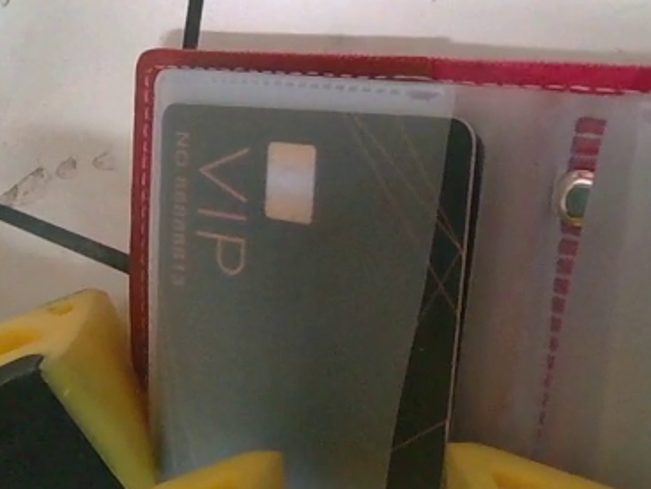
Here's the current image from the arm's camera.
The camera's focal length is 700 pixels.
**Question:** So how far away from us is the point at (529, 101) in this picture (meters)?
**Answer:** 0.081 m.

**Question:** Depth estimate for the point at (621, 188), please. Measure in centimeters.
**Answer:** 7.5 cm.

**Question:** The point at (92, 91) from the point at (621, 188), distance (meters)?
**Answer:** 0.108 m.

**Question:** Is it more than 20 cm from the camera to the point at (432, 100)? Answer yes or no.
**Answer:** No.

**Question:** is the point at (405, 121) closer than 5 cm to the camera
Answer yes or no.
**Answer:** No.

